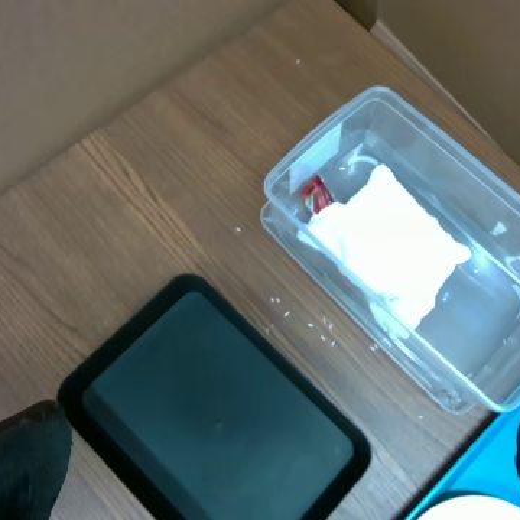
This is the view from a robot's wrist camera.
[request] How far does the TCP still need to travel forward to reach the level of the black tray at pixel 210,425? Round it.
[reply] 29 centimetres.
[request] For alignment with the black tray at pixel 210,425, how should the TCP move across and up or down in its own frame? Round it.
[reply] 9 centimetres to the left, 29 centimetres down.
